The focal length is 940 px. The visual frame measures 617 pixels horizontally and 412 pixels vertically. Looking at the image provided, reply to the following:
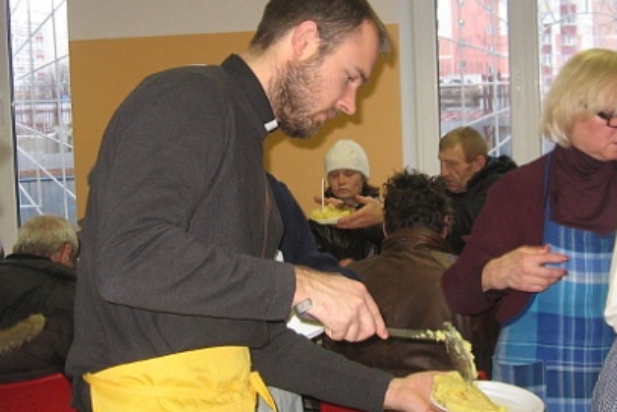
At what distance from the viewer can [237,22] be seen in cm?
583

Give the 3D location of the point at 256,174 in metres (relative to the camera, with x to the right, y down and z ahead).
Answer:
(-0.09, -0.06, 1.70)

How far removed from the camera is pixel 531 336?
2.41 m

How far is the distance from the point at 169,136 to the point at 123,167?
0.09 meters

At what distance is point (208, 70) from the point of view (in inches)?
66.0

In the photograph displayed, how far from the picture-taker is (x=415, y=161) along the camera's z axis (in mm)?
6007

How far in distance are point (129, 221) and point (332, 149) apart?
3827 mm

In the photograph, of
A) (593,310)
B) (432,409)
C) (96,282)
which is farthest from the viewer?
(593,310)

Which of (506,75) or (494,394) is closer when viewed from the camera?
(494,394)

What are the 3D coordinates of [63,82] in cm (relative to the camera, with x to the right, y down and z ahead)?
(-168, -84, 664)

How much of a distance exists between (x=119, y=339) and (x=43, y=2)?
5.49 meters

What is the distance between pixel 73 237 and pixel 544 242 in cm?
215

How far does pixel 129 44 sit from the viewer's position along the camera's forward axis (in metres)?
6.00

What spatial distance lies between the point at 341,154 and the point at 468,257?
2.74 meters

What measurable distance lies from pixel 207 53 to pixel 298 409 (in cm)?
354

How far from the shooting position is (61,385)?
303cm

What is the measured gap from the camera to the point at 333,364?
6.37ft

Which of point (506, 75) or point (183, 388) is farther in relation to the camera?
point (506, 75)

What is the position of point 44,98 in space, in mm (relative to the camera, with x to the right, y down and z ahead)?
(-1812, -744, 6680)

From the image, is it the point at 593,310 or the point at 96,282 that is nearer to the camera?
the point at 96,282

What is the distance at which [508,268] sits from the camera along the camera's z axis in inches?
88.9

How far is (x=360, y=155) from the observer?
17.3ft

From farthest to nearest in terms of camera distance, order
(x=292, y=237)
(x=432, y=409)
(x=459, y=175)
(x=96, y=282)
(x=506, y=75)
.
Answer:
(x=506, y=75)
(x=459, y=175)
(x=292, y=237)
(x=432, y=409)
(x=96, y=282)
